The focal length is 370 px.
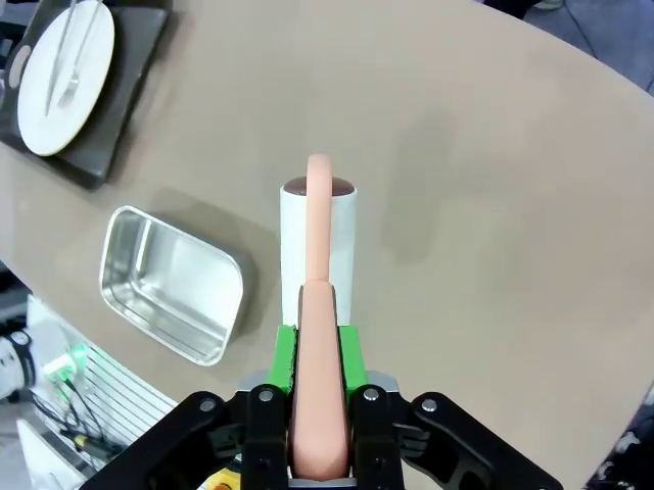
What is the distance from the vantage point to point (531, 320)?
1.128 feet

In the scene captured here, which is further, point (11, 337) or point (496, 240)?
point (11, 337)

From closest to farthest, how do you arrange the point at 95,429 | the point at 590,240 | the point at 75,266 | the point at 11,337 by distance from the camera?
the point at 590,240
the point at 75,266
the point at 11,337
the point at 95,429

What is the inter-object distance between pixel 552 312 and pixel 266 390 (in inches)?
13.28

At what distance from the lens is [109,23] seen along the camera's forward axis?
0.385 m

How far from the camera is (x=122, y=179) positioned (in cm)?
43.1

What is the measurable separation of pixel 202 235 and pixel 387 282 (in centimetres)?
21.5

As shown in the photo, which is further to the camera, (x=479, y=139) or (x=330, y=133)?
(x=330, y=133)

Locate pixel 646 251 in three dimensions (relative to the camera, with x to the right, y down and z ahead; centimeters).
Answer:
(35.4, 0.0, 30.4)

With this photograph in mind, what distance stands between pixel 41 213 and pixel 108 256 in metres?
0.240

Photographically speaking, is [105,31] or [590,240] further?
[105,31]

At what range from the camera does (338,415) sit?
4.60 inches

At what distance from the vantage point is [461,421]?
104mm

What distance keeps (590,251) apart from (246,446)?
0.379 metres

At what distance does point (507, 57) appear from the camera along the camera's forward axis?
31.8 cm

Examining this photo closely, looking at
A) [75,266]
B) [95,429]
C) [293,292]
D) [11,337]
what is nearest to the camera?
[293,292]

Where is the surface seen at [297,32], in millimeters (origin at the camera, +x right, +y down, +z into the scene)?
(-33, -243, 360)

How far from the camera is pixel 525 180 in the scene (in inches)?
13.03

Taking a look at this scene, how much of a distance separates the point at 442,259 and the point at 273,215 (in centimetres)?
18.1

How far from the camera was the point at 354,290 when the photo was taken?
381mm

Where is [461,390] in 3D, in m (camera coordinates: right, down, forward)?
(0.145, 0.151, 0.368)

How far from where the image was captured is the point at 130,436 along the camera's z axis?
0.681m

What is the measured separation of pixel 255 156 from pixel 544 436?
0.466m
